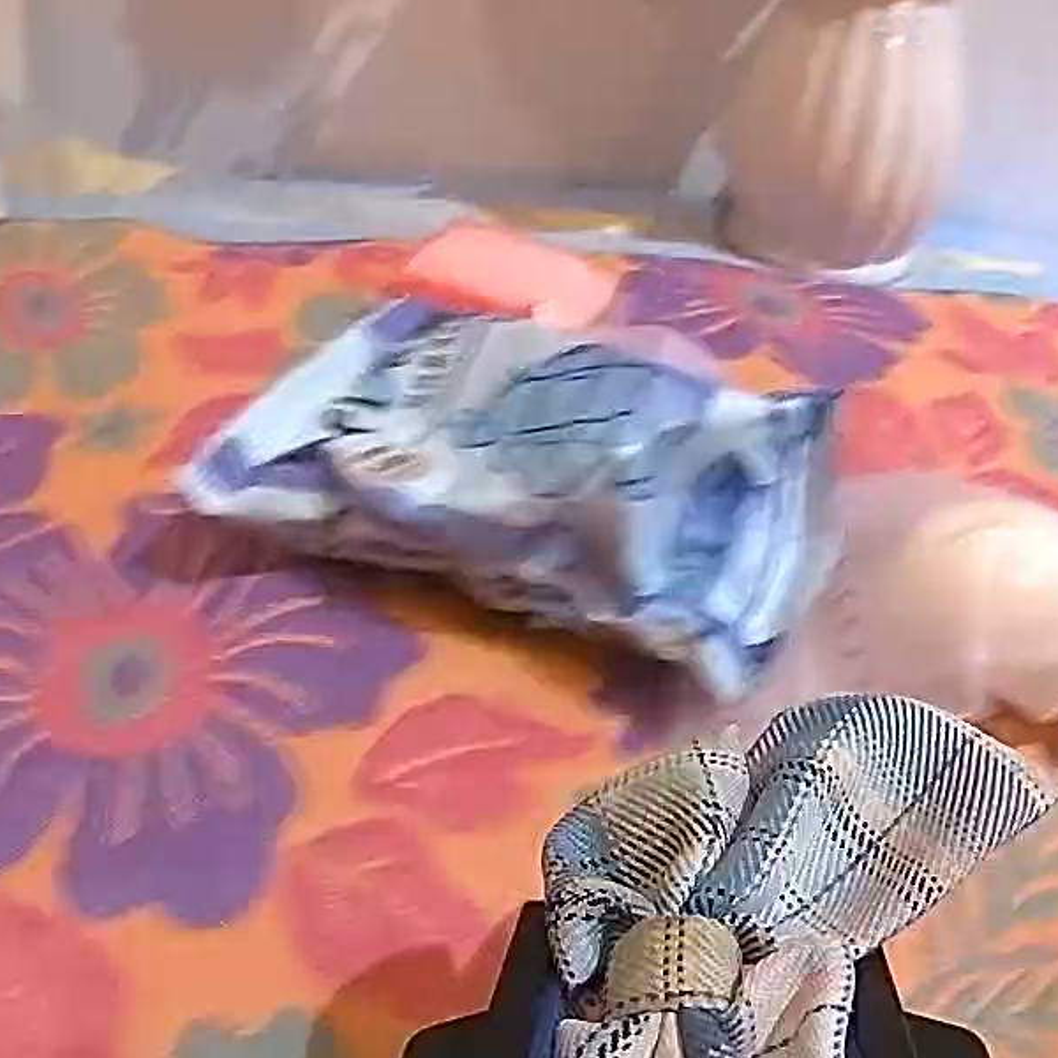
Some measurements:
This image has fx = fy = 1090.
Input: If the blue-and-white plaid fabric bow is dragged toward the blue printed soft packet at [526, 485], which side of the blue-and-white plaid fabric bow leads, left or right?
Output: Left
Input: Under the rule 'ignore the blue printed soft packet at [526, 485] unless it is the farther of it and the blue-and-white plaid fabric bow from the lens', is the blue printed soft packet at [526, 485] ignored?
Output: No
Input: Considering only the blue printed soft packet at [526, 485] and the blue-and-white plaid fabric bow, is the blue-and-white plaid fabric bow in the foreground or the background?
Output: The foreground
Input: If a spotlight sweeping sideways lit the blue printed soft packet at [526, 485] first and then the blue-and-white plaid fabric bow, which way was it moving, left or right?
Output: Right
